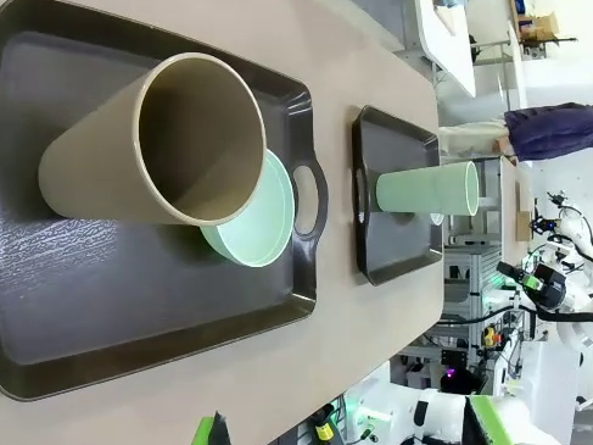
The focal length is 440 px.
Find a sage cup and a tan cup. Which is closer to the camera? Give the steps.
Sage cup: pixel (426, 187), depth ~ 68.2 cm
Tan cup: pixel (154, 140), depth ~ 28.3 cm
Depths: 28.3 < 68.2
Closer to the camera: tan cup
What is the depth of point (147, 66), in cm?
34.7
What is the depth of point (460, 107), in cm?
391.8
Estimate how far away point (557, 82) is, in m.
3.454
